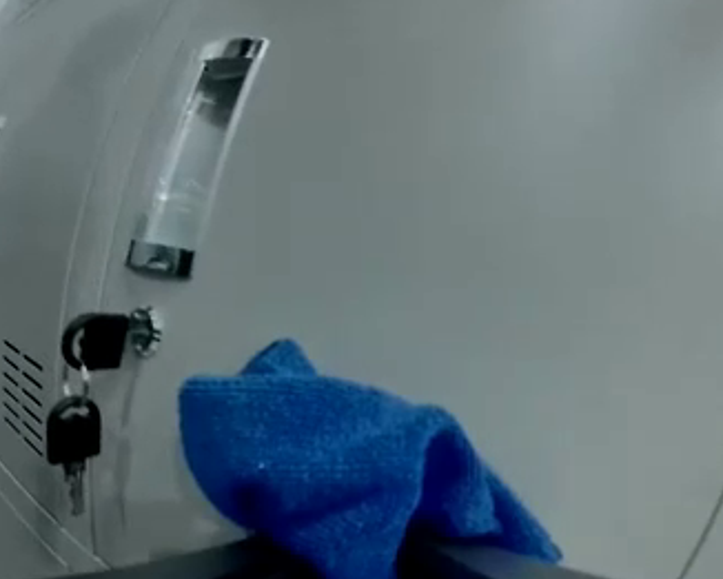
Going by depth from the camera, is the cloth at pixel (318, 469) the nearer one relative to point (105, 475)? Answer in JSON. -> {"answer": true}
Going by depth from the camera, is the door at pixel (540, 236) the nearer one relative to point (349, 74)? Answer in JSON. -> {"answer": true}
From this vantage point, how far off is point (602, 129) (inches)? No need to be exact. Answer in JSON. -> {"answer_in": 4}
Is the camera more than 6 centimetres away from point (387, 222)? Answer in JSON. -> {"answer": true}
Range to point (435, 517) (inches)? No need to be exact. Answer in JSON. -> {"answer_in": 3}
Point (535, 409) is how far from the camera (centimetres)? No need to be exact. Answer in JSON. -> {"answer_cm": 8}
